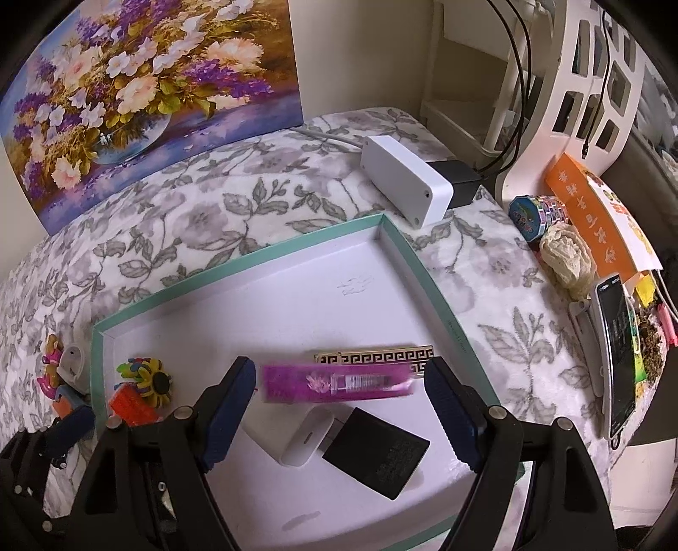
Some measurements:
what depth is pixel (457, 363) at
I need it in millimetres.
168 millimetres
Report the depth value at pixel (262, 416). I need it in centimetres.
13.1 centimetres
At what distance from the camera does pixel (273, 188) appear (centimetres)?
26.6 centimetres
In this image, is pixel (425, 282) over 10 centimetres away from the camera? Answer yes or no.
yes
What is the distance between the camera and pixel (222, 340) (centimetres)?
18.6 centimetres
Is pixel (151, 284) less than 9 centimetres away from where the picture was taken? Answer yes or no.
no
